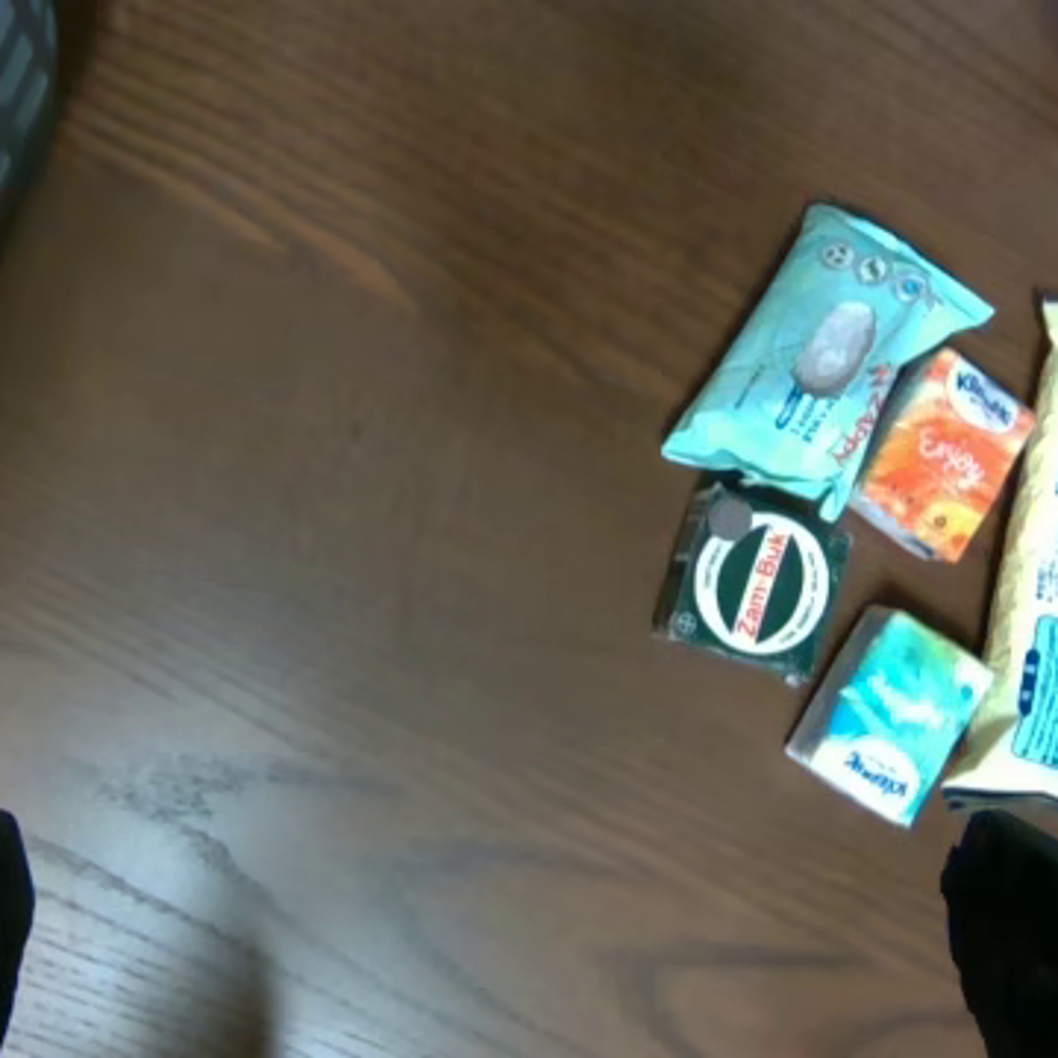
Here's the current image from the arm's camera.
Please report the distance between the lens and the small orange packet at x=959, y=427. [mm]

381mm.

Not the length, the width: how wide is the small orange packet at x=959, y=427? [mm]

53mm.

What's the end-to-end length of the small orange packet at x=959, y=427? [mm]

75mm.

